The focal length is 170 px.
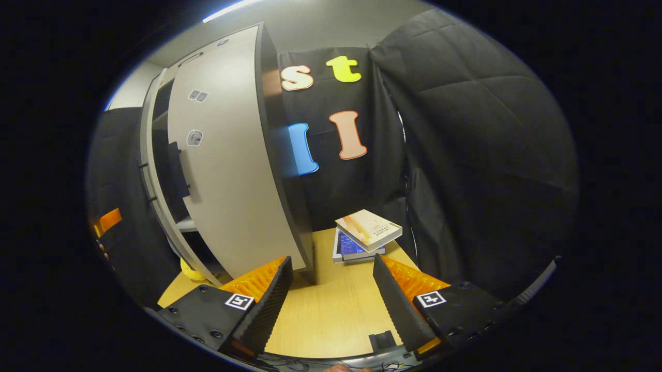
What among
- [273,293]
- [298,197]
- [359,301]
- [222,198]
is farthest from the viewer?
[298,197]

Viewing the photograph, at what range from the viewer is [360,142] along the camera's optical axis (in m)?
0.85

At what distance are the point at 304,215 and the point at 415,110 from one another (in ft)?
2.38

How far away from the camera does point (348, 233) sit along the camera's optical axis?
64.7 centimetres

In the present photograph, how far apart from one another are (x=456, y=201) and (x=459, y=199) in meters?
0.02

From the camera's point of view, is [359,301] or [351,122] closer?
[359,301]

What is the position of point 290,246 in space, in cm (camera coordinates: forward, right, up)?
(39.3, -10.6, -16.4)

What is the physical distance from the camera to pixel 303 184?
0.82m

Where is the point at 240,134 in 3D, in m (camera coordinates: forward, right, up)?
(0.292, -0.192, 0.133)

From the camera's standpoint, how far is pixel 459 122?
0.41 meters

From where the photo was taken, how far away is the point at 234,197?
1.066 feet

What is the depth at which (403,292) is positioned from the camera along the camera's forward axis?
7.8 cm

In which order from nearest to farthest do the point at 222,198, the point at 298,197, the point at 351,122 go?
the point at 222,198 → the point at 298,197 → the point at 351,122

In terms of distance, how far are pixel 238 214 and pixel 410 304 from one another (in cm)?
38.0

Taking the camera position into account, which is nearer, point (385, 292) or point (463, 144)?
point (385, 292)

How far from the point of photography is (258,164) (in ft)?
1.06

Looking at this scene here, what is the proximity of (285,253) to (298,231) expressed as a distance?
80mm

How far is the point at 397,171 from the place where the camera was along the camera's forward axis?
0.85m

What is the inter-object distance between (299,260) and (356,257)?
0.25 m

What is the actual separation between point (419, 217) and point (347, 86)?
936mm

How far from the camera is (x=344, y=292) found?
433mm

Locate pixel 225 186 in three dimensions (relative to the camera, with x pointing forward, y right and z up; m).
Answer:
(0.312, -0.236, 0.010)

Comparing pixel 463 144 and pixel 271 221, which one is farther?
pixel 463 144
